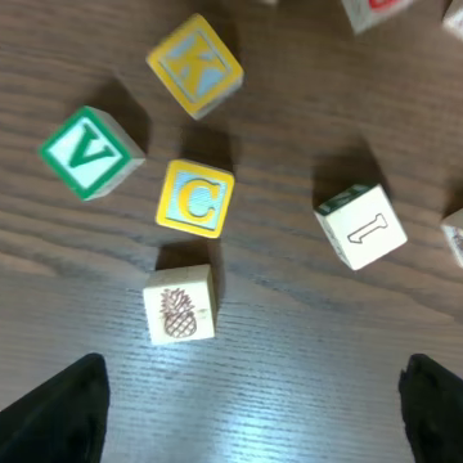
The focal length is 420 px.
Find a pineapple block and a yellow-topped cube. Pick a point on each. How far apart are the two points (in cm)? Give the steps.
Pineapple block: pixel (178, 293), depth ≈ 19.4 cm
Yellow-topped cube: pixel (192, 62), depth ≈ 17.6 cm
Gap across the image ≈ 10.1 cm
Depth gap = 19.4 − 17.6 = 1.8 cm
Total distance = √(gap across the image² + depth gap²) = √(10.1² + 1.8²) = 10.3 cm
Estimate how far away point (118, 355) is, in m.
0.23
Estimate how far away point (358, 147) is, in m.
0.22
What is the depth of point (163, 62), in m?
0.18
